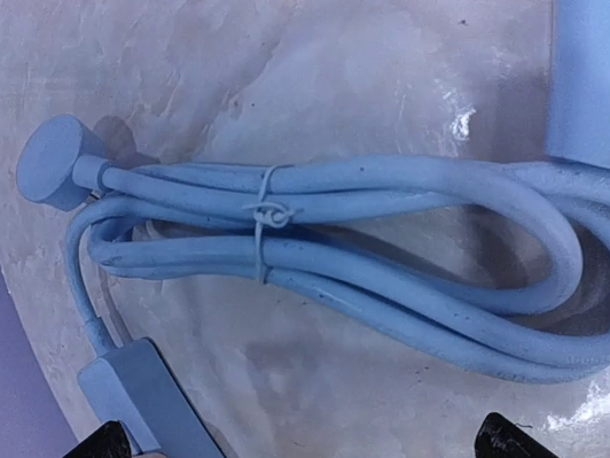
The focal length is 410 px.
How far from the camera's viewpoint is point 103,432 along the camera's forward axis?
8.1 centimetres

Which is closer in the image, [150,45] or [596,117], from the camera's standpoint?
[596,117]

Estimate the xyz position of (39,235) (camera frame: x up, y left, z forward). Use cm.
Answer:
(-0.3, 15.9, 20.7)

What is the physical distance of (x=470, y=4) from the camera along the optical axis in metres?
0.089

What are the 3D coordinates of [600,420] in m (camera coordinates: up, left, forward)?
(-0.057, -0.090, 0.090)

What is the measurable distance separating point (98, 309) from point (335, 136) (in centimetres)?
15.4

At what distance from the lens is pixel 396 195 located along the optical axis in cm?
8.7

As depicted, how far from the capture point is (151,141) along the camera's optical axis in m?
0.147

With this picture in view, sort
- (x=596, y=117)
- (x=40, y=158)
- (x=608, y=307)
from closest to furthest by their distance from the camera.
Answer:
(x=596, y=117) → (x=608, y=307) → (x=40, y=158)

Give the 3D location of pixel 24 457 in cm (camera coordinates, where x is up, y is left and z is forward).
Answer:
(-18.8, 23.4, 24.2)

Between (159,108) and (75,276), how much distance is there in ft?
0.276

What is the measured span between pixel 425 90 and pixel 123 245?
4.13 inches

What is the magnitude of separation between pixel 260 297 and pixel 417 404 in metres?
0.064

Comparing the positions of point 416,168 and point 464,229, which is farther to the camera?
point 464,229

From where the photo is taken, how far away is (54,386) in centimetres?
24.8

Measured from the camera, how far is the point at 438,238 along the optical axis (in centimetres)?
10.6

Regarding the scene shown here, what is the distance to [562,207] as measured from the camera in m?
0.078

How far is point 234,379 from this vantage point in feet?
0.499

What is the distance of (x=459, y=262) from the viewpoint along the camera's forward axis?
105mm

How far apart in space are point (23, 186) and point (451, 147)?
0.149 metres

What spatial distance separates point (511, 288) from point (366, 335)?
47 mm

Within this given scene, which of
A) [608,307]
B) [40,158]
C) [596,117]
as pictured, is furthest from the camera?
[40,158]

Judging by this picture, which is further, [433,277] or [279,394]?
[279,394]
